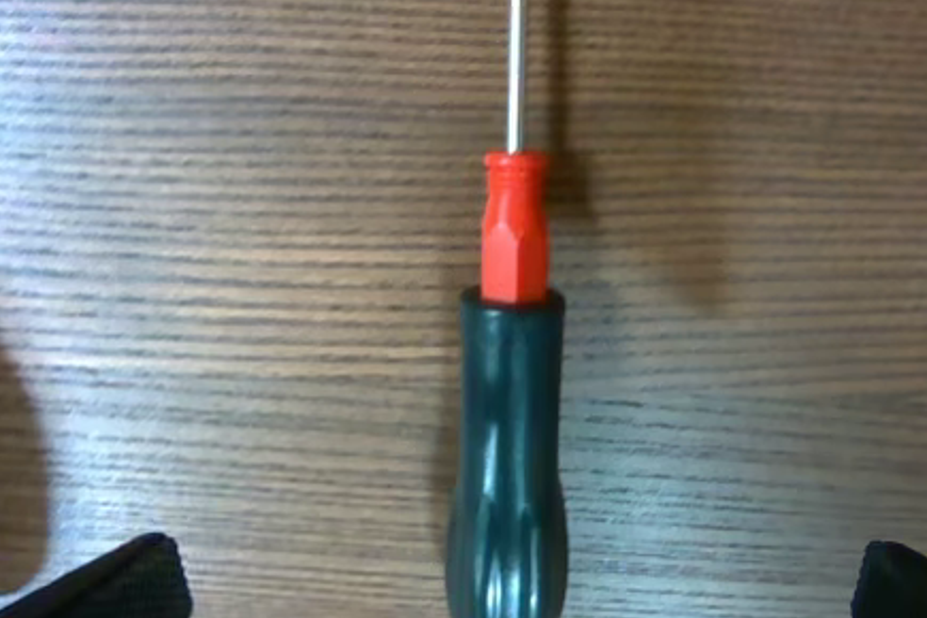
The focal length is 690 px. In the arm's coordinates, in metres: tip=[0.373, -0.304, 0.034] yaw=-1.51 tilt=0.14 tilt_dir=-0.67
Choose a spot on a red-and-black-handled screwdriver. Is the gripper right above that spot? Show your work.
Red-and-black-handled screwdriver: at (508, 527)
Where the gripper would land: (509, 478)
Offset right in the image ~ 0.000 m
Offset up in the image ~ -0.009 m
Image right, in the arm's axes = (cos(yaw), sin(yaw)) = (cos(-1.51), sin(-1.51)) = (0.061, -0.998)
Image up, in the arm's axes = (-sin(yaw), cos(yaw)) = (0.998, 0.061)
Move = offset right * image right + offset up * image up = 0.000 * (0.061, -0.998) + (-0.009) * (0.998, 0.061) = (-0.009, -0.001) m
Target = tip + move = (0.373, -0.304) + (-0.009, -0.001) = (0.364, -0.305) m
Length of the move = sqrt((-0.009)**2 + (-0.001)**2) = 0.009 m
Lined up (within 0.02 m)? 0.009 < 0.02, so yes
